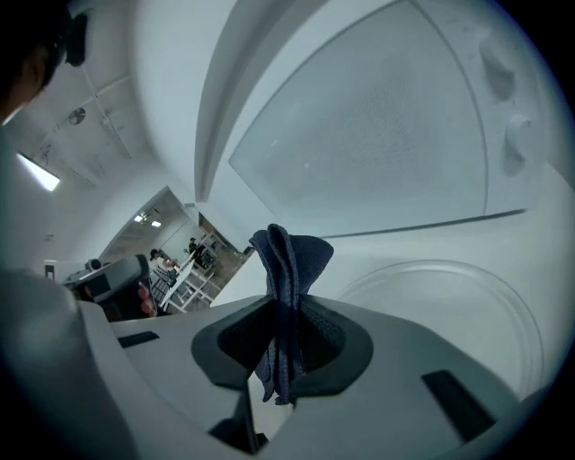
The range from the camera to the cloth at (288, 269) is 9.6 cm.
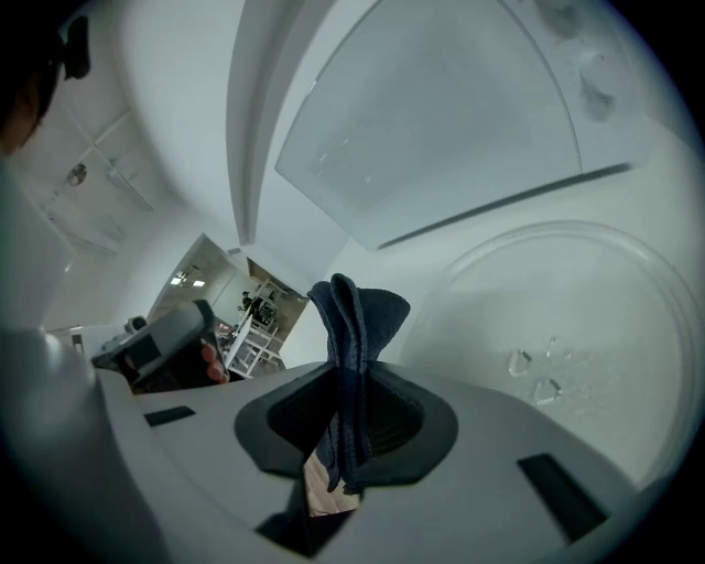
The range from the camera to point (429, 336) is 15.7 cm.
